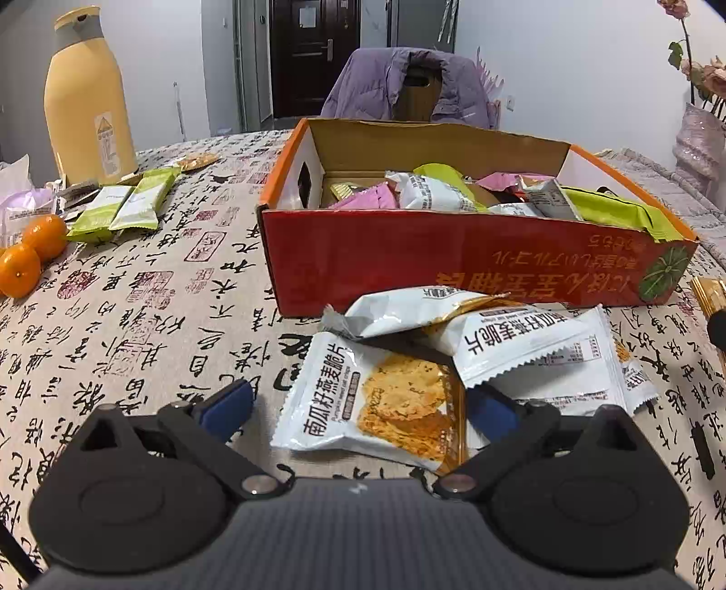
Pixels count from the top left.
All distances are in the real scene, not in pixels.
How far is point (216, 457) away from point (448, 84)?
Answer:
The estimated distance from point (448, 84) to point (216, 457) is 1.207 meters.
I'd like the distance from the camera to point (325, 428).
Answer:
The camera sees point (325, 428) at a depth of 0.134 meters.
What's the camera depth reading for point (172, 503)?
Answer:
The z-distance from the camera to point (172, 503) is 0.046 meters.
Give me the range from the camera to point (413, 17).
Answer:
Along the camera's viewing axis, point (413, 17) is 2.076 meters out.
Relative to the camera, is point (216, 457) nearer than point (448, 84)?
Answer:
yes
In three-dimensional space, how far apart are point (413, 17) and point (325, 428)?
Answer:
Between point (413, 17) and point (325, 428), the distance is 3.156 meters.
